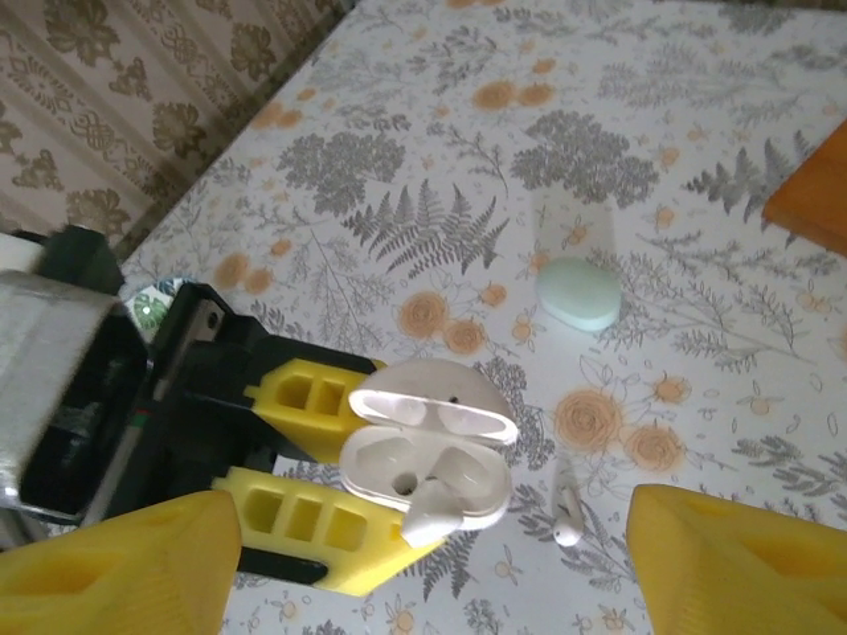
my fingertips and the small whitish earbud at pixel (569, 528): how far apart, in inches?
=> Approx. 9.3 inches.
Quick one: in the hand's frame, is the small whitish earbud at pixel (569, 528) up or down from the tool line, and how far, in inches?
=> Down 6.5 inches.
